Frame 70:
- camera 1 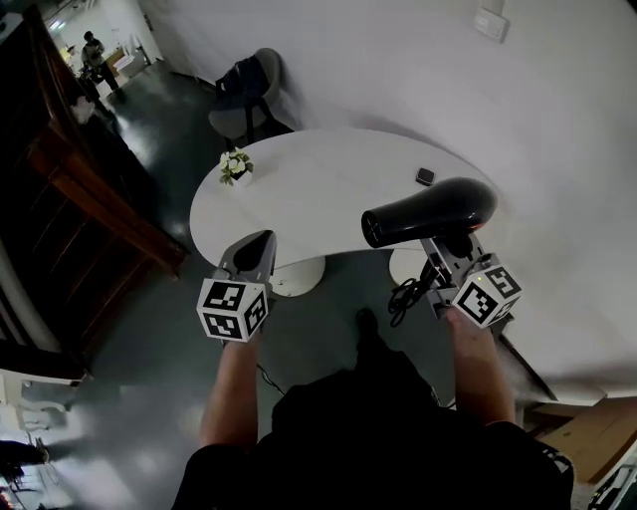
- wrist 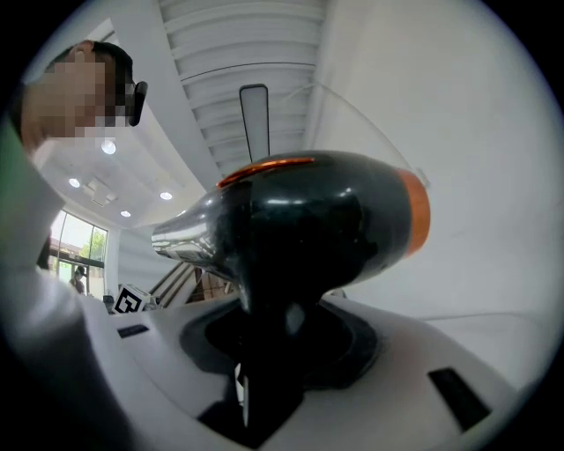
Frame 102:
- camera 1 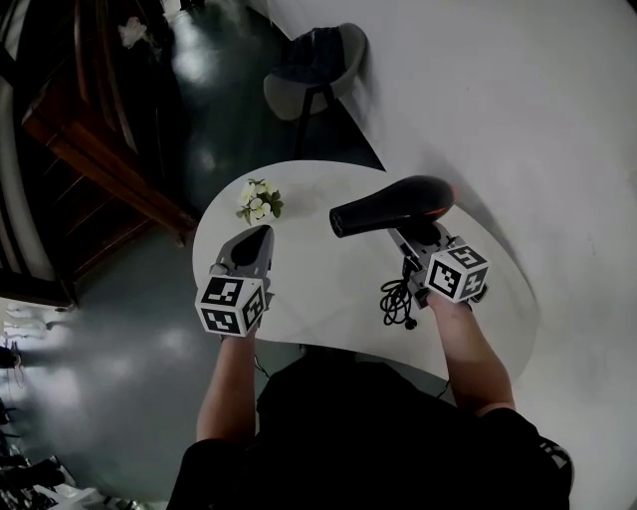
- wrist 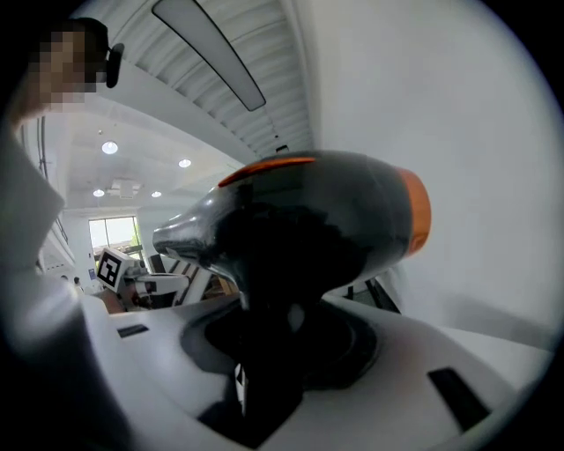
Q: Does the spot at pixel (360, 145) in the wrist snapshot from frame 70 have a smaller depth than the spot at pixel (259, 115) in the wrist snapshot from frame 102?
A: Yes.
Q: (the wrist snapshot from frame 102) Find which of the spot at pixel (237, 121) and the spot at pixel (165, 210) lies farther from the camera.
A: The spot at pixel (165, 210).
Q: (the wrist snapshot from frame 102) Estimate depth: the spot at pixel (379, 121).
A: 1.4 ft.
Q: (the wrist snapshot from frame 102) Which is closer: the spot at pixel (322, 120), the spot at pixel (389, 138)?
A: The spot at pixel (389, 138).
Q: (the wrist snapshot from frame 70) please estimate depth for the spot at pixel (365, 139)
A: 2.0 ft.
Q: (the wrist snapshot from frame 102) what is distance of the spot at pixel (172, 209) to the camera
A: 6.5 ft.
